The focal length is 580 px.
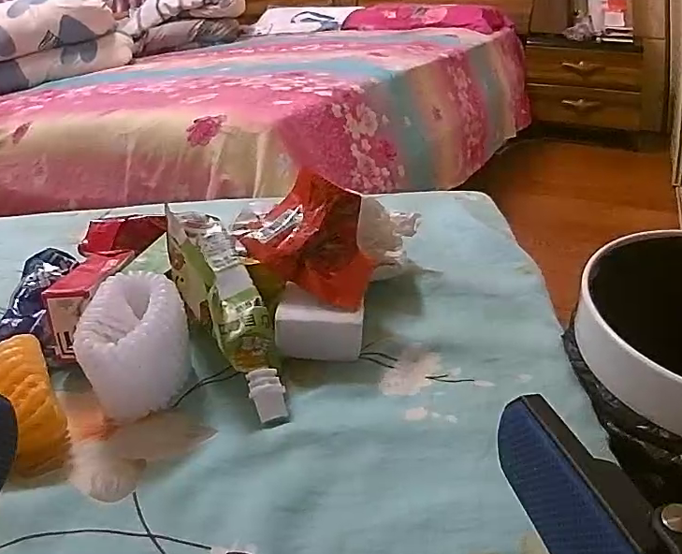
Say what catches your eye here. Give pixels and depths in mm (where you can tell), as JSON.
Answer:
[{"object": "white foam net", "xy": [136, 348]}, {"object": "red wrapper", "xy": [318, 248], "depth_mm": 330}, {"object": "green pouch", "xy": [229, 304], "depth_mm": 302}, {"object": "orange foam net", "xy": [36, 383]}]

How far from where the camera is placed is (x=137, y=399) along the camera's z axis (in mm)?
277

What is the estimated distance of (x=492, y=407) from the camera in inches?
11.00

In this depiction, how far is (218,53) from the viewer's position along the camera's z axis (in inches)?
69.17

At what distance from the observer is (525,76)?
7.109 feet

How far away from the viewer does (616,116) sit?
81.16 inches

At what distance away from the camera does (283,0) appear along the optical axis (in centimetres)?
264.1

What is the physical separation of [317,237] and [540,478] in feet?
0.800

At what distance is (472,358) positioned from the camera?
31.4 cm

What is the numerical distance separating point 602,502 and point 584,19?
245.9cm

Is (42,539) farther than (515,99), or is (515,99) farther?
(515,99)

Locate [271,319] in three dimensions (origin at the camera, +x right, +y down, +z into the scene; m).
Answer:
(-0.037, 0.023, 0.312)

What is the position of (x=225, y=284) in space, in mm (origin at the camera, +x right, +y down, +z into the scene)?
(-61, 4, 308)

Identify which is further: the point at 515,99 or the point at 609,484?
the point at 515,99

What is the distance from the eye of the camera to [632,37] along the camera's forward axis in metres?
1.955

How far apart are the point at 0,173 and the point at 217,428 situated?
44.37 inches

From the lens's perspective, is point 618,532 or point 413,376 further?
point 413,376

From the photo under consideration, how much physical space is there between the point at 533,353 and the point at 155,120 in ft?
2.590
